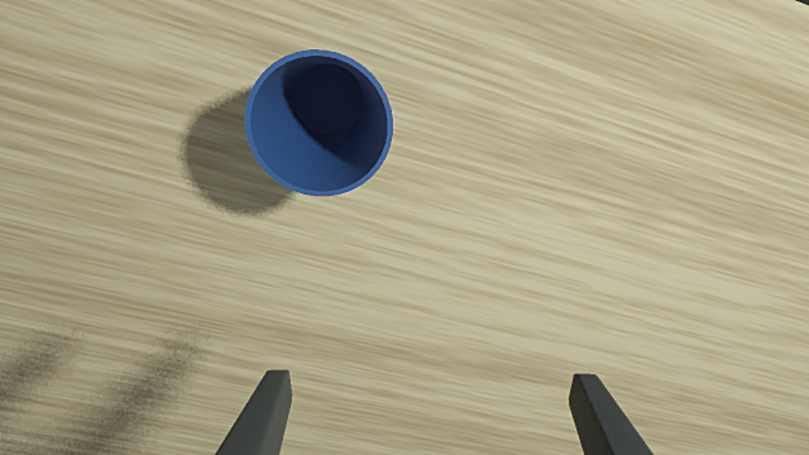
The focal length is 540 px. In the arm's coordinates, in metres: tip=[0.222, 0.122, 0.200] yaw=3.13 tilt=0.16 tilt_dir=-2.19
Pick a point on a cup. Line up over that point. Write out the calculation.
Cup: pixel (319, 123)
Where the gripper would land: (381, 141)
Offset right in the picture: about -0.044 m
Offset up in the picture: about 0.014 m
Picture right, in the arm's axes = (cos(yaw), sin(yaw)) = (cos(3.13), sin(3.13)) = (-1.000, 0.012)
Picture up, in the arm's axes = (-sin(yaw), cos(yaw)) = (-0.012, -1.000)
Move = offset right * picture right + offset up * picture up = -0.044 * (-1.000, 0.012) + 0.014 * (-0.012, -1.000) = (0.044, -0.015) m
Goal = tip + move = (0.222, 0.122) + (0.044, -0.015) = (0.266, 0.107) m
Length of the move = sqrt(0.044^2 + (-0.015)^2) = 0.046 m
Lined up before the move (within 0.02 m)? 0.046 >= 0.02, so no
